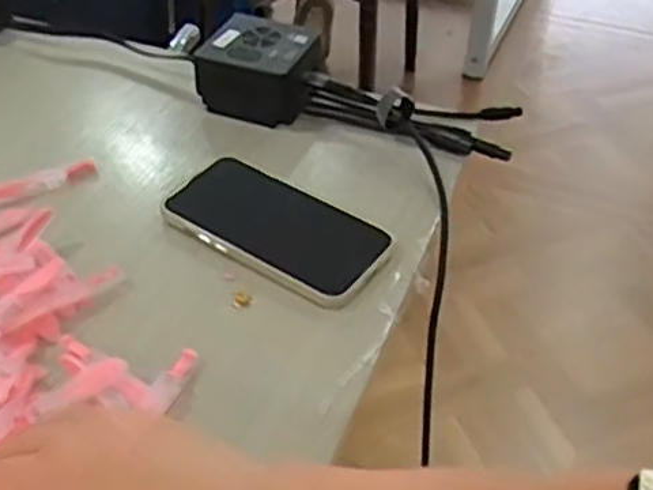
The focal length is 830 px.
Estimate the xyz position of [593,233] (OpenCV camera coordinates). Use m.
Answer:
(0.535, -0.023, 1.664)

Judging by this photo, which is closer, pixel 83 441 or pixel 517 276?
pixel 83 441

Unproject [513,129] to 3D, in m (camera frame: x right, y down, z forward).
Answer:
(0.411, -0.253, 1.824)

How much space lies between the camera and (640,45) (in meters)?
2.189

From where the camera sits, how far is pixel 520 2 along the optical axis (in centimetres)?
218.5

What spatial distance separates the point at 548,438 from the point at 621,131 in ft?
2.997

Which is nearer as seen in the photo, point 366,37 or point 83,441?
point 83,441

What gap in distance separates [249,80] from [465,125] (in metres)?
0.168

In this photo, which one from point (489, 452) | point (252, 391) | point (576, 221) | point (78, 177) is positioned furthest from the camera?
point (576, 221)

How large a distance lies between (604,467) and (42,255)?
1042 mm

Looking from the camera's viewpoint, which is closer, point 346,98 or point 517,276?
point 346,98

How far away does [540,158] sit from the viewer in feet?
6.001

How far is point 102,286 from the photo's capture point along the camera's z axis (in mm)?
486

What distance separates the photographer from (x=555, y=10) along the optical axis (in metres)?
2.209

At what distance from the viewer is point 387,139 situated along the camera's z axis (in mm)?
599

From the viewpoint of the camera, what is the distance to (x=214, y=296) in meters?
0.499

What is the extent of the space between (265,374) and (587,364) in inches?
42.17

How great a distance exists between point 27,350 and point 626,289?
51.47 inches

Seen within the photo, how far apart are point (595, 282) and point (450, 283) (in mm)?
291

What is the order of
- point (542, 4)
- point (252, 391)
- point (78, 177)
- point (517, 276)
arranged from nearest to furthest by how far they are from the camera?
point (252, 391)
point (78, 177)
point (517, 276)
point (542, 4)

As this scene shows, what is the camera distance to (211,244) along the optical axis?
1.700ft

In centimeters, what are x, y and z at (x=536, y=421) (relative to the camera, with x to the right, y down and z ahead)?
(33.8, 28.3, 133.5)

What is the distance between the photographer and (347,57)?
1.974 metres
